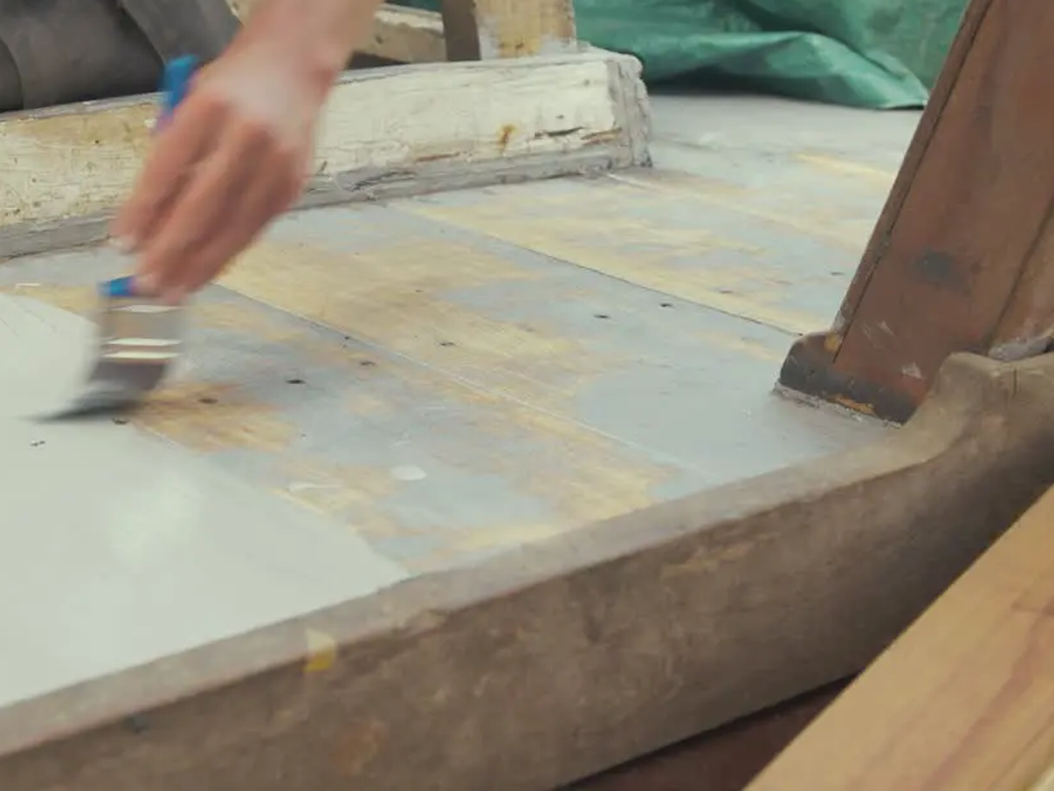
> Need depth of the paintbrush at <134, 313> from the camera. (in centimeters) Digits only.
140.5
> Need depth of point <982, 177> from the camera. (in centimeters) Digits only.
140.9
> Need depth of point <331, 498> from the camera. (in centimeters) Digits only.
134.3
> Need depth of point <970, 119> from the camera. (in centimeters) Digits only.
140.9
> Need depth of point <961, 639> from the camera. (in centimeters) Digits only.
124.7
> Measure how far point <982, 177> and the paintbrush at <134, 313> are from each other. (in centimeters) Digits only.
46.3
